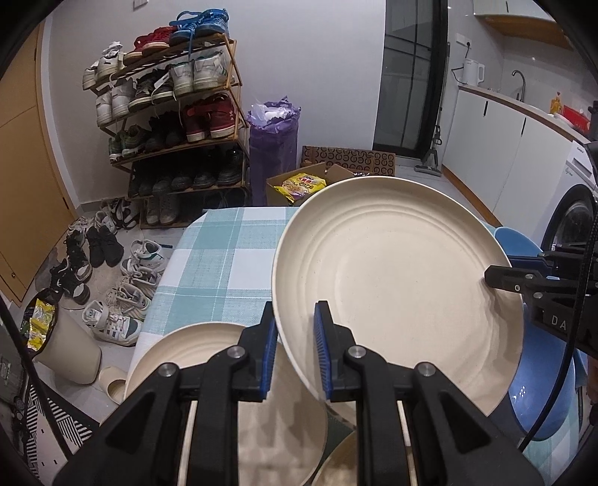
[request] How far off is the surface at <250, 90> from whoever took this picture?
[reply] The surface at <250, 90> sits 85.4 centimeters from the camera.
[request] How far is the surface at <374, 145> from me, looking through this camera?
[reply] The photo places the surface at <374, 145> at a depth of 169.2 centimeters.
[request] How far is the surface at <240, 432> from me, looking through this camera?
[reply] The range from the camera to the surface at <240, 432> is 15.7 centimeters.
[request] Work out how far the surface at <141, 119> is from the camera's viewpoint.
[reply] Seen from the camera, the surface at <141, 119> lies at a depth of 80.6 centimeters.
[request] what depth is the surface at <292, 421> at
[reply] Measured from the camera, the surface at <292, 421> is 16.7 centimeters away.
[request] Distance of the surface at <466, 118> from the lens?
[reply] In this image, the depth of the surface at <466, 118> is roughly 123.0 centimeters.
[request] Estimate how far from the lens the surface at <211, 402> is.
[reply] The distance from the camera to the surface at <211, 402> is 5.2 centimeters.
